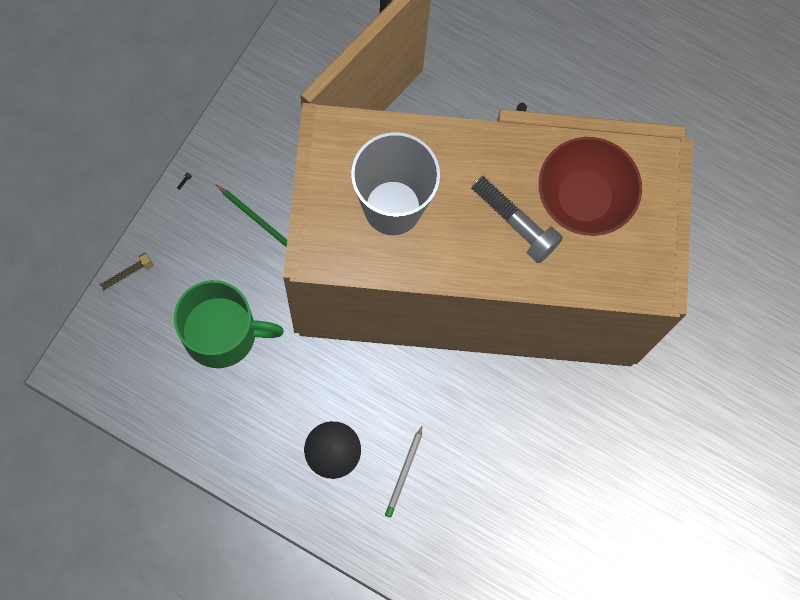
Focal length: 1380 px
* **the ball seen at [332, 450] z distance from camera (m):** 1.57
* **depth at the cup seen at [395, 181] (m):** 1.44
* **the bowl seen at [590, 186] vs the bolt seen at [128, 271] nearer:** bowl
